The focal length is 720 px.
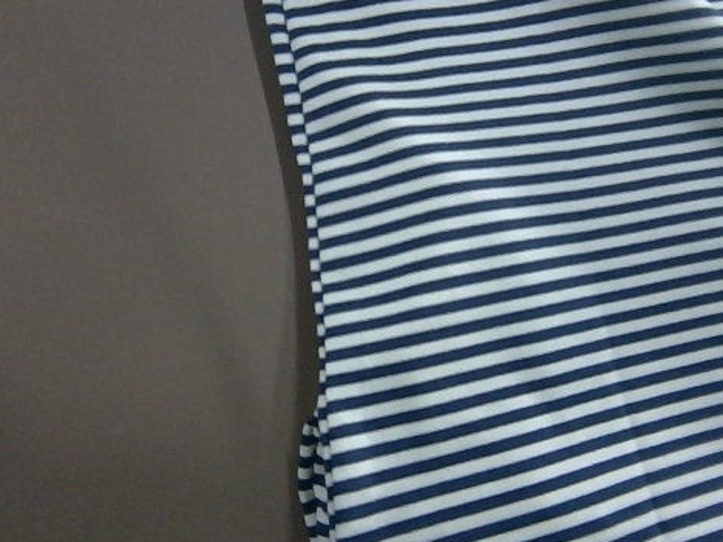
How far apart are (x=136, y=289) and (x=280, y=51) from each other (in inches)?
3.28

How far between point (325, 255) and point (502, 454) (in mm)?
75

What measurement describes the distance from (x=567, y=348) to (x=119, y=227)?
5.28 inches

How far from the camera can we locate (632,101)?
0.234 meters

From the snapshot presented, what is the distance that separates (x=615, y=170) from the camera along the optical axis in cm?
22.7

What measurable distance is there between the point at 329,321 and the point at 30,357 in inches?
3.19

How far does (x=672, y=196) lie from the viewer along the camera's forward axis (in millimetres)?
229

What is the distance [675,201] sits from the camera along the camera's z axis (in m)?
0.228

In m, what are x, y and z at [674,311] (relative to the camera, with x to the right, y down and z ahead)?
(0.096, 0.012, 0.222)

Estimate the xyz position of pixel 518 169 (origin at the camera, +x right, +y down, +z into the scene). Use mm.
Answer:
(48, -32, 222)

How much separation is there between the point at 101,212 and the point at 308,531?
10.5 cm

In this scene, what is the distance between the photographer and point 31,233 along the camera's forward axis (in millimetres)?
197

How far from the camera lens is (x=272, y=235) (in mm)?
206

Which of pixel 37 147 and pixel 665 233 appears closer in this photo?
pixel 37 147

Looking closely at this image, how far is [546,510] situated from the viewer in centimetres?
20.3

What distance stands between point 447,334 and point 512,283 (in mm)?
25

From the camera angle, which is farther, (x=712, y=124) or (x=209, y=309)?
(x=712, y=124)

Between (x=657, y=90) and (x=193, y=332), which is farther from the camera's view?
(x=657, y=90)

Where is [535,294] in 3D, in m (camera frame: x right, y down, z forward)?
(0.051, 0.007, 0.214)

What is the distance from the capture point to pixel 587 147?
0.747 feet

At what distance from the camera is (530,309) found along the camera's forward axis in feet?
0.699
